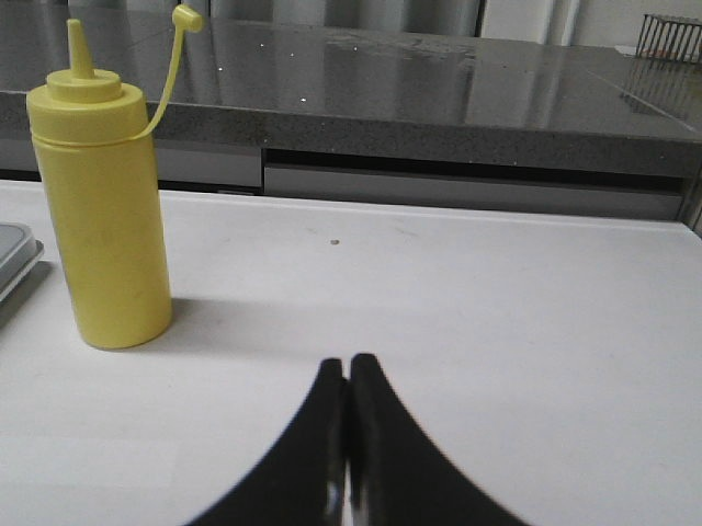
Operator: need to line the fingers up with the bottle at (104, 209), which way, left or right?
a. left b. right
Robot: a
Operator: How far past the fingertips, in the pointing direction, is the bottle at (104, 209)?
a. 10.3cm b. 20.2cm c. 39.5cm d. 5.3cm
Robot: b
